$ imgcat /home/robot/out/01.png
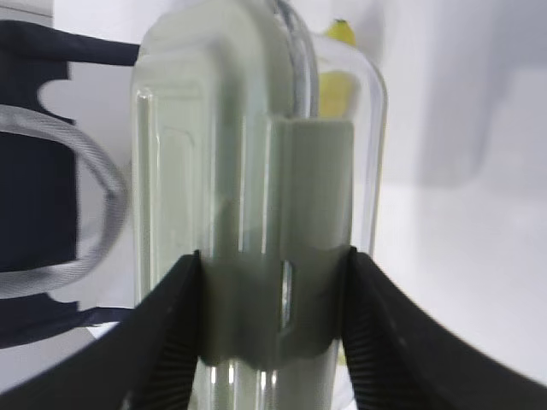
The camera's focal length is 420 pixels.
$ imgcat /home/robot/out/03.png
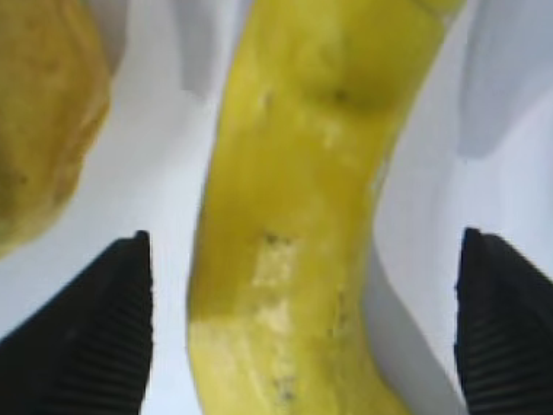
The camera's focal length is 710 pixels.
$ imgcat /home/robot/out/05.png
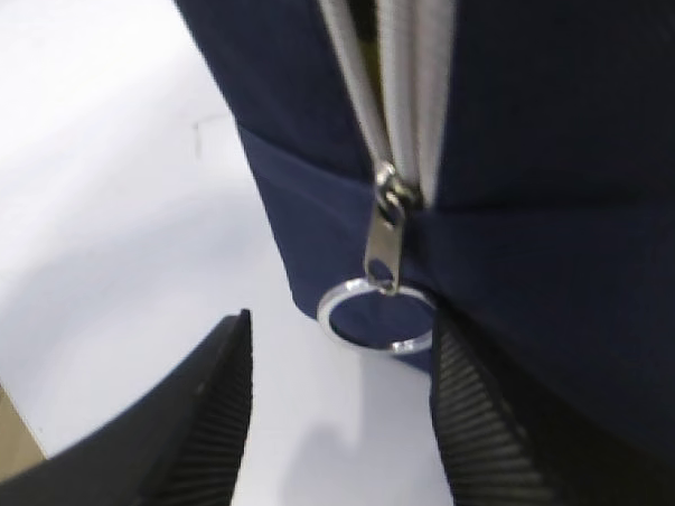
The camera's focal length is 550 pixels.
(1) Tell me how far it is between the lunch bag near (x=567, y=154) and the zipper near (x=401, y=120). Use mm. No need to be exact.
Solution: About 24 millimeters
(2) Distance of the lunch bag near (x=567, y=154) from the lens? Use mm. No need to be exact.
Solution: About 77 millimeters
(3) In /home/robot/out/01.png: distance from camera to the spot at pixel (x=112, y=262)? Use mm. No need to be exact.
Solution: About 330 millimeters
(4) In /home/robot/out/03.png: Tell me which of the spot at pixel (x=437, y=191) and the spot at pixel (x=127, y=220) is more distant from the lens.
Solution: The spot at pixel (x=127, y=220)
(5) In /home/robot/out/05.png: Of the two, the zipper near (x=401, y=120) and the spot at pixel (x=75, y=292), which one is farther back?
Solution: The spot at pixel (x=75, y=292)
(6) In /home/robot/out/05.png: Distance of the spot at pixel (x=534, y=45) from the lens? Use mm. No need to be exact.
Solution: About 64 millimeters
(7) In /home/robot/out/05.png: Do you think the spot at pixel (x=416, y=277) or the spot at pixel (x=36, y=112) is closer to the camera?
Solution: The spot at pixel (x=416, y=277)
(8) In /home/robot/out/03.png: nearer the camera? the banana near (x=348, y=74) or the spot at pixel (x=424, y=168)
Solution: The banana near (x=348, y=74)
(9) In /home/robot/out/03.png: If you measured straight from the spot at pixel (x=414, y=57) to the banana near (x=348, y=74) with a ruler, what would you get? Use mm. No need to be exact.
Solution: About 10 millimeters
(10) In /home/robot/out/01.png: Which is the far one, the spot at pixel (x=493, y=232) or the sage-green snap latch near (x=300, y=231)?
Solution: The spot at pixel (x=493, y=232)
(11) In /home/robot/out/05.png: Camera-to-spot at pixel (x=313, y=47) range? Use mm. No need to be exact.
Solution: About 83 millimeters
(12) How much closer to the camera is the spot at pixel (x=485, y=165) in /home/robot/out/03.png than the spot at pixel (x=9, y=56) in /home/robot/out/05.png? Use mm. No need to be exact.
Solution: 305 millimeters
